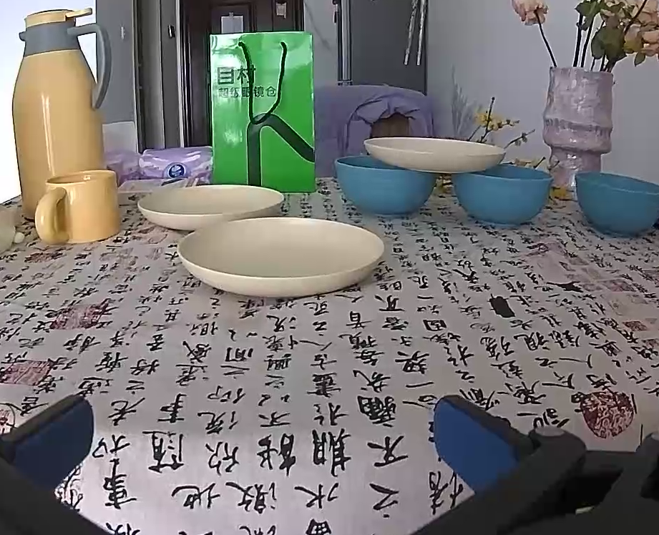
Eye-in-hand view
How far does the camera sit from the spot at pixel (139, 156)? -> 88.0 cm
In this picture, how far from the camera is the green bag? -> 84.2 cm
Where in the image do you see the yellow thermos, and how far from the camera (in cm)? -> (57, 115), 65.5 cm
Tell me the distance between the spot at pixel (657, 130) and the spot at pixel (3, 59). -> 321.8 cm
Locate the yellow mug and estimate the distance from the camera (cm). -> (79, 217), 58.1 cm
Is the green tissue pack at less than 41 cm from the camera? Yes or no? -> not in view
